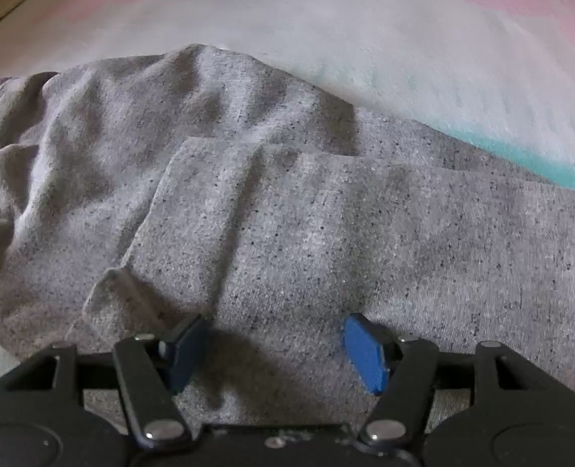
how far away is the surface at (3,242) from the camera in this shot
Give it in inches. A rough figure will do. Return JSON.
Answer: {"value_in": 7}
how far away is the surface at (488,252) from the camera in this shot
Give it in inches. A rough figure will do. Return JSON.
Answer: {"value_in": 6}
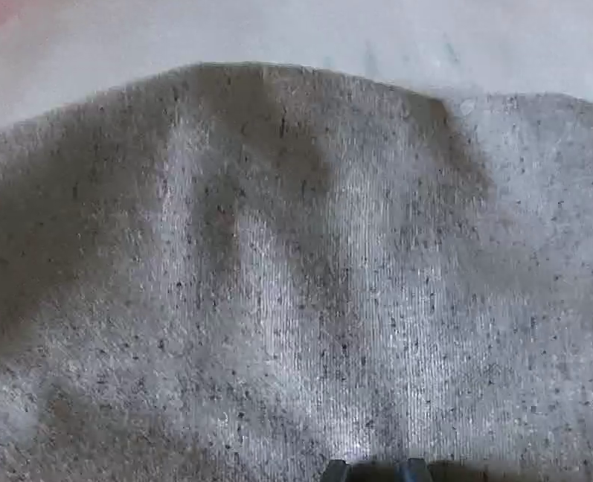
how far away is the surface at (84,348) from the camera in this shot
Give it in inches. A rough figure will do. Return JSON.
Answer: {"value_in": 7}
how far away is the surface at (350,393) from the camera in this shot
Give it in inches. A rough figure will do. Return JSON.
Answer: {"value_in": 6}
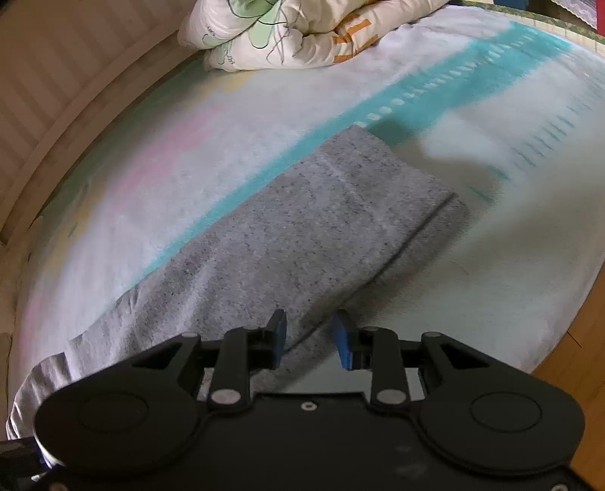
how far away is the surface at (147,267) from the camera in this shot
Give it in inches. A rough figure will do. Return JSON.
Answer: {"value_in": 14}
how far away is the surface at (146,105) from the camera in this shot
Give it in inches. A rough figure will do. Return JSON.
Answer: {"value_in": 38}
